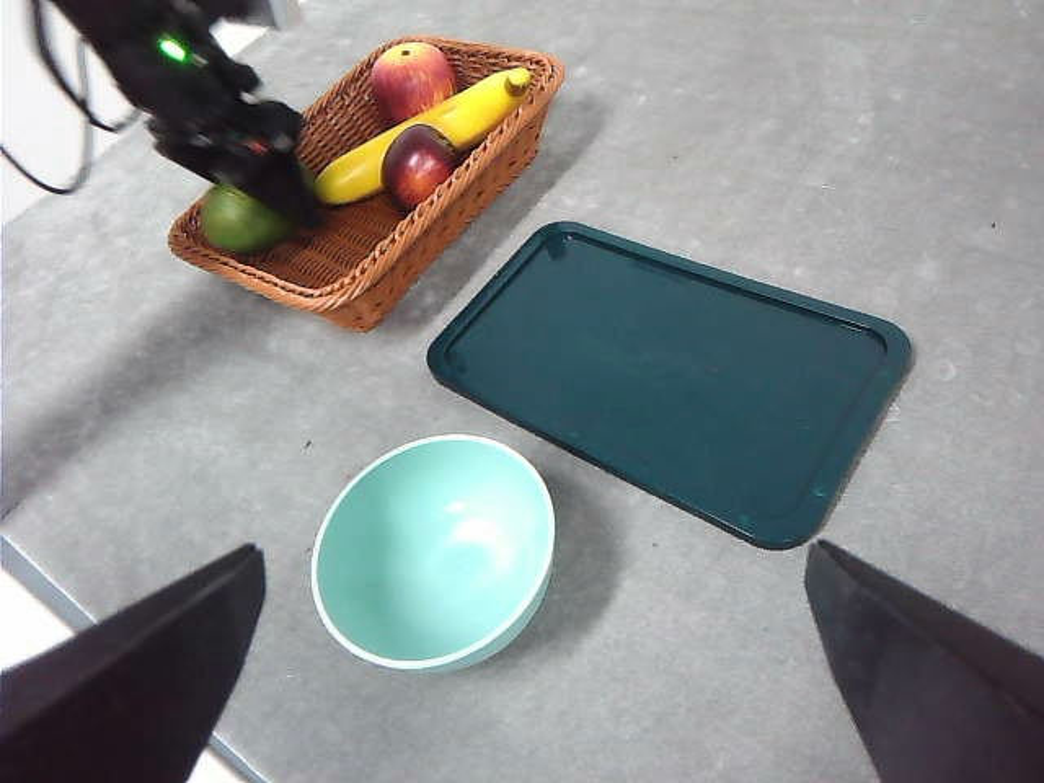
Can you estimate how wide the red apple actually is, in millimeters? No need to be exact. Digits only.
64

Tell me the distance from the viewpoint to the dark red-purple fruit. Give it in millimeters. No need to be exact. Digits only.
534

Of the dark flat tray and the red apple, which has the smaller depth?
dark flat tray

